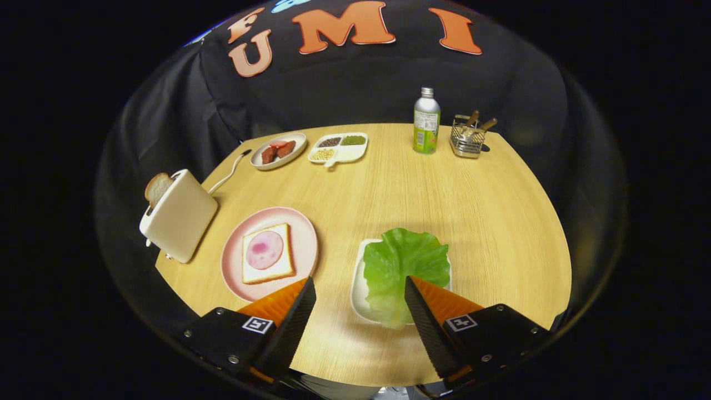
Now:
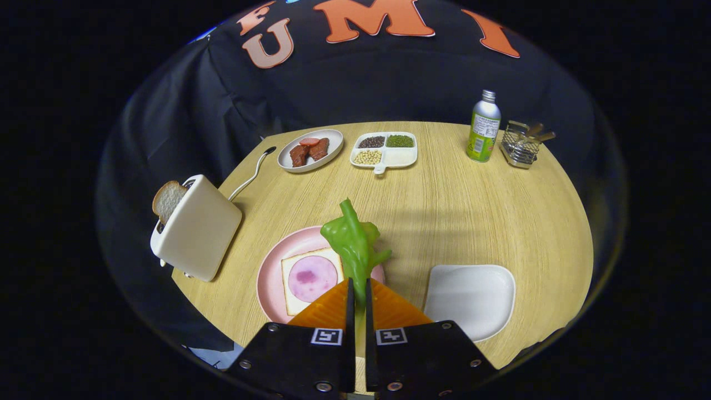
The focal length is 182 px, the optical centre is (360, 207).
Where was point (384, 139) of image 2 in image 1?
[341, 139]
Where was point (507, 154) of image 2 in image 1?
[454, 146]
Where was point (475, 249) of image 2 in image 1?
[407, 226]
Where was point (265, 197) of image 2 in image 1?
[237, 191]
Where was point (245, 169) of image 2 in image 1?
[223, 169]
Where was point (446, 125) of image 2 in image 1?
[401, 125]
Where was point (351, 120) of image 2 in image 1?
[318, 125]
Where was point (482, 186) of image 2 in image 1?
[422, 174]
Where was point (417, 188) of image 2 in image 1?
[361, 177]
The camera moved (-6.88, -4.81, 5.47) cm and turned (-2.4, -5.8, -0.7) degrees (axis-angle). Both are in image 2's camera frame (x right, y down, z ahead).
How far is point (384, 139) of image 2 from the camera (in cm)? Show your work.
Same point in image 1: (341, 139)
Lens distortion: too large to triangulate
Estimated depth: about 45.1 cm
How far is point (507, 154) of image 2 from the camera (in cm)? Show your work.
Same point in image 1: (454, 146)
Lens distortion: too large to triangulate
Estimated depth: about 31.0 cm
